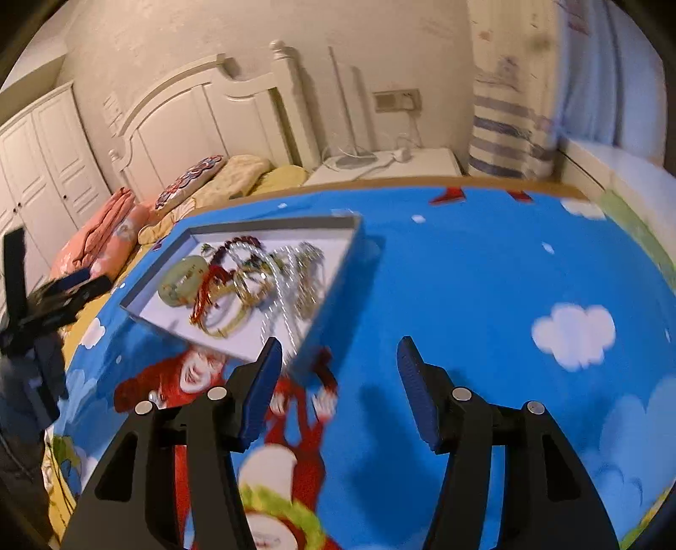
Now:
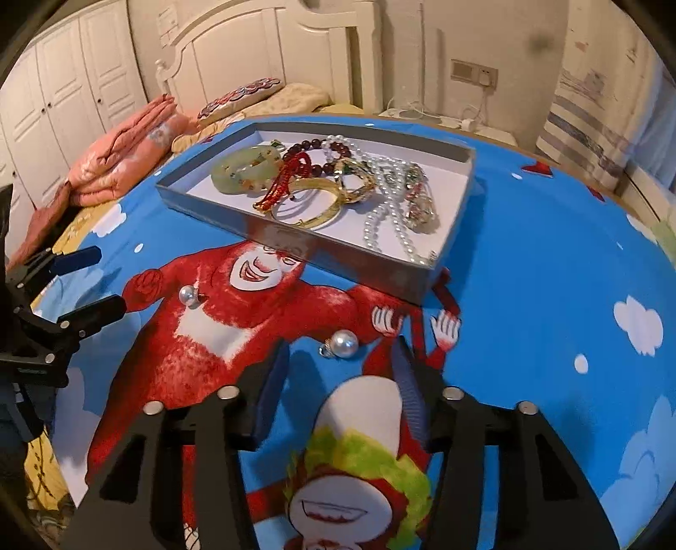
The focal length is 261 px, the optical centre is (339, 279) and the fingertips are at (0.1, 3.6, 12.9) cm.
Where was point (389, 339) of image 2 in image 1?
[281, 420]
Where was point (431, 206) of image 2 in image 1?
[316, 290]
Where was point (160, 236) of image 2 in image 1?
[132, 349]
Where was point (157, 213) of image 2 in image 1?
[126, 325]
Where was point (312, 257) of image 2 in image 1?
[229, 358]
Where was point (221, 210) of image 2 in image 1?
[163, 331]
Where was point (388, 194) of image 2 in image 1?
[282, 288]
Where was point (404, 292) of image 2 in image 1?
[291, 378]
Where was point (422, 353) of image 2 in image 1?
[306, 428]
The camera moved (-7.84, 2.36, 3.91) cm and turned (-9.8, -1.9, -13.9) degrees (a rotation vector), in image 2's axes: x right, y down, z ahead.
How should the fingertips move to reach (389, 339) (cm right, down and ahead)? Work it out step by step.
Match in image 1: (281, 420)
Lens distortion: too large to triangulate
Estimated depth ≈ 13.3 cm
Right of the camera = (x − centre x) × depth ÷ focal length = (389 − 339) × 13.3 ÷ 261 = 2.5 cm
Down from the camera = (y − centre y) × depth ÷ focal length = (339 − 279) × 13.3 ÷ 261 = 3.1 cm
From the fingertips = (right, down, depth) − fingertips = (2.5, 3.1, 13.3) − (0.1, 3.6, 12.9) = (2.4, -0.5, 0.4) cm
Would closing now pinch that exact spot? maybe
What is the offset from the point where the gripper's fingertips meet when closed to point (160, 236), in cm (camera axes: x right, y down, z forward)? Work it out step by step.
Match in image 1: (132, 349)
Lens distortion: too large to triangulate
Estimated depth ≈ 21.2 cm
Right of the camera ≈ -17.8 cm
Down from the camera ≈ -4.3 cm
From the fingertips = (right, down, depth) − fingertips = (-17.8, -4.3, 21.2) − (0.1, 3.6, 12.9) = (-17.9, -7.9, 8.3) cm
Would closing now pinch that exact spot? no
